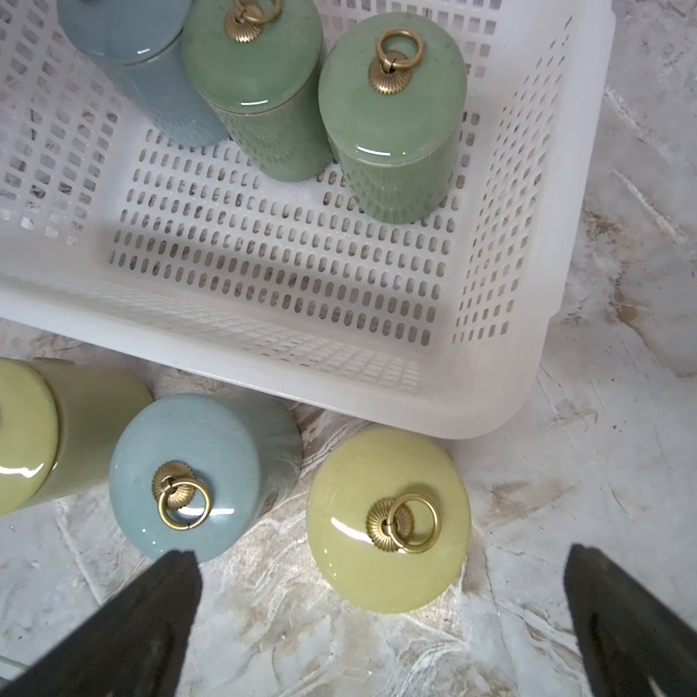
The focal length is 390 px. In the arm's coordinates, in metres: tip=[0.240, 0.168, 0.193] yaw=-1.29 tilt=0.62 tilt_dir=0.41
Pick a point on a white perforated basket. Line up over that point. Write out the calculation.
White perforated basket: at (46, 214)
Going straight down, the gripper lands at: (403, 498)
Gap right in the image ≈ -0.243 m
Gap up in the image ≈ 0.158 m
Image right, in the arm's axes = (cos(yaw), sin(yaw)) = (cos(-1.29), sin(-1.29)) = (0.277, -0.961)
Image up, in the arm's axes = (-sin(yaw), cos(yaw)) = (0.961, 0.277)
Move = gap right × image right + gap up × image up = -0.243 × (0.277, -0.961) + 0.158 × (0.961, 0.277) = (0.085, 0.277) m
New position = tip + move = (0.240, 0.168) + (0.085, 0.277) = (0.325, 0.445) m
Distance to move = √(0.085² + 0.277²) = 0.290 m
Lined up before the move (within 0.02 m)? 0.290 ≥ 0.02, so no
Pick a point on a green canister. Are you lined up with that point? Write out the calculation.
Green canister: at (251, 47)
Going straight down, the gripper lands at: (403, 498)
Gap right in the image ≈ -0.078 m
Gap up in the image ≈ 0.212 m
Image right, in the arm's axes = (cos(yaw), sin(yaw)) = (cos(-1.29), sin(-1.29)) = (0.277, -0.961)
Image up, in the arm's axes = (-sin(yaw), cos(yaw)) = (0.961, 0.277)
Move = gap right × image right + gap up × image up = -0.078 × (0.277, -0.961) + 0.212 × (0.961, 0.277) = (0.182, 0.134) m
New position = tip + move = (0.240, 0.168) + (0.182, 0.134) = (0.422, 0.302) m
Distance to move = √(0.182² + 0.134²) = 0.226 m
Lined up (within 0.02 m)? 0.226 ≥ 0.02, so no
